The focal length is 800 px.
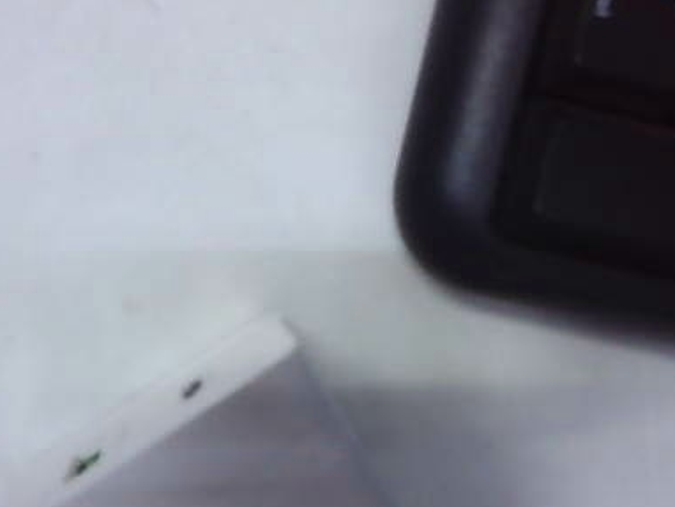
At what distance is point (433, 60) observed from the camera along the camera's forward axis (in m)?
0.118

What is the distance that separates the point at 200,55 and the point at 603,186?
6.0 cm

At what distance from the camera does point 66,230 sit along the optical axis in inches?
4.56

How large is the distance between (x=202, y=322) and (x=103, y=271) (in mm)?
16

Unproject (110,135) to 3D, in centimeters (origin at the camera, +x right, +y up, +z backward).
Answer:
(-3.2, 1.7, -11.7)

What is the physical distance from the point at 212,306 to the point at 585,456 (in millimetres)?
68

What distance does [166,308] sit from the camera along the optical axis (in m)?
0.119

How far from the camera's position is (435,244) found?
116 mm

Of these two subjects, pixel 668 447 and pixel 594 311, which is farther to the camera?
pixel 668 447

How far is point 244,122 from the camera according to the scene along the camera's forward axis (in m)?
0.120

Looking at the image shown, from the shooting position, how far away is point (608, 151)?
11.4 centimetres

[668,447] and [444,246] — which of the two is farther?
[668,447]

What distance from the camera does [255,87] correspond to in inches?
4.74

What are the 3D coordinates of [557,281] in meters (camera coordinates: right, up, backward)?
(0.031, -0.004, -0.115)

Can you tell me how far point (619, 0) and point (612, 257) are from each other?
0.115ft

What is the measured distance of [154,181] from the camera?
4.65 inches

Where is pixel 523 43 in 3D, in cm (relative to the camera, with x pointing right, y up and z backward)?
(2.6, 2.9, -11.4)

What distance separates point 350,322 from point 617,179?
0.044m

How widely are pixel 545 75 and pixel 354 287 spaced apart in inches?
1.61

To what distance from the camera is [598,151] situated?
0.375 feet
